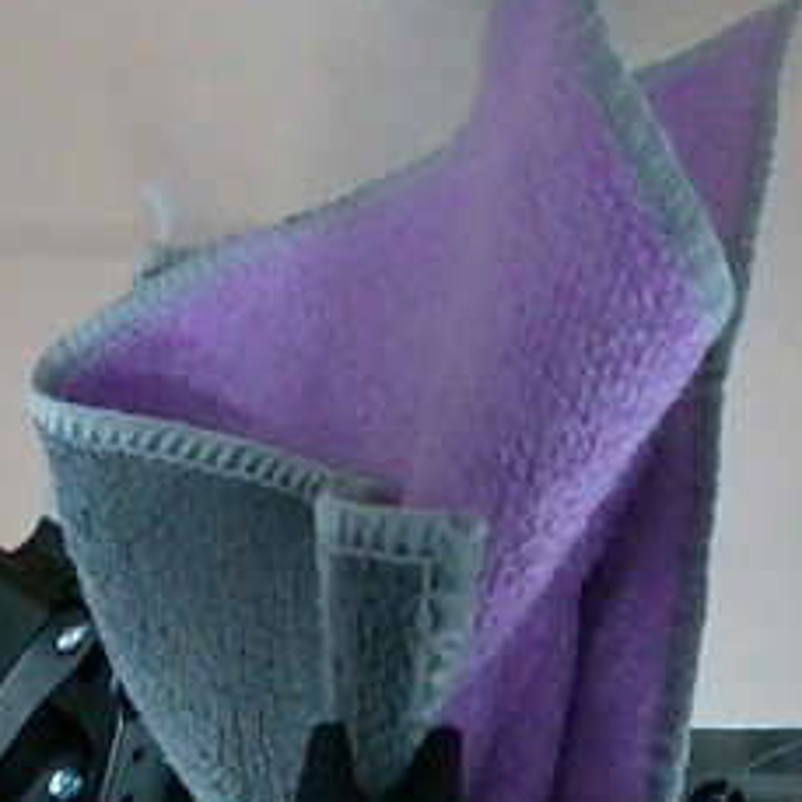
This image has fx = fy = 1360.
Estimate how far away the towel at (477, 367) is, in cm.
18.3
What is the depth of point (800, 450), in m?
0.869
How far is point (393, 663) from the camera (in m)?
0.148
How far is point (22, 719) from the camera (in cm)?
31.2
